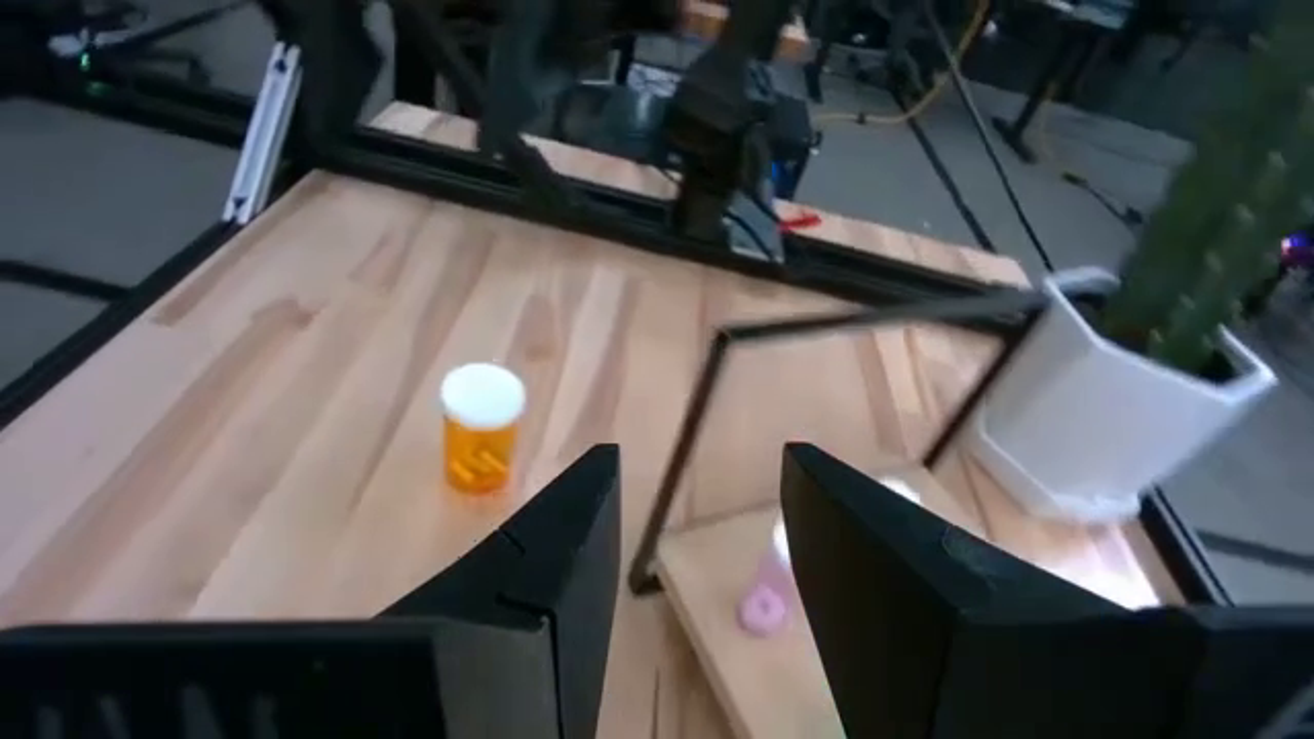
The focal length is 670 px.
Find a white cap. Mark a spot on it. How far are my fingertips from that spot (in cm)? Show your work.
Where the fingertips would meet: at (715, 478), depth ≈ 10.9 cm
White cap: at (481, 393), depth ≈ 35.6 cm
Forward = object depth - fingertip depth = 35.6 - 10.9 = 24.7 cm
Right of the fingertips ≈ -10.1 cm
Down from the fingertips ≈ -0.3 cm
Total distance = √(forward² + right² + down²) = √(24.7² + (-10.1)² + (-0.3)²) = 26.7 cm
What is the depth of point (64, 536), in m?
0.313
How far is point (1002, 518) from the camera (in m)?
0.466
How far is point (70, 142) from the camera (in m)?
2.032
